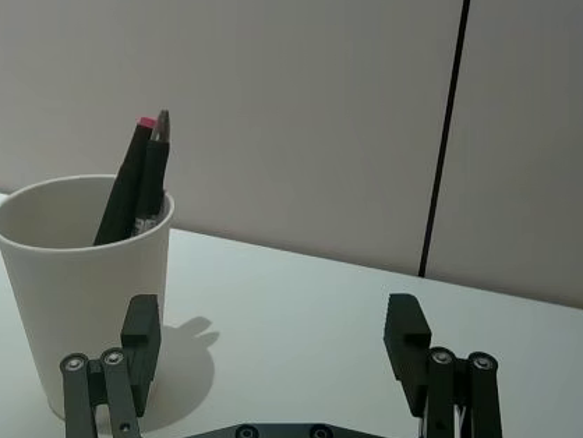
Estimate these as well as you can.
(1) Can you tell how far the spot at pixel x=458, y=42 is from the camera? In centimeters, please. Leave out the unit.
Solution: 37.5
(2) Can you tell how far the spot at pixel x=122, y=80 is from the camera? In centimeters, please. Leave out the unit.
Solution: 45.0
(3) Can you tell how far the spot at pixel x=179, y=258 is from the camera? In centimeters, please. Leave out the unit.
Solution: 44.7
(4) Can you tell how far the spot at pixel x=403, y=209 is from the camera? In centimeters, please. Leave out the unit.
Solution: 43.8
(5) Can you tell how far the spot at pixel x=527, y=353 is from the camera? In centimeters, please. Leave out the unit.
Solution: 37.5
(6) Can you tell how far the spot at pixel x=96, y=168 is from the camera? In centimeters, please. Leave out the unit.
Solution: 49.6
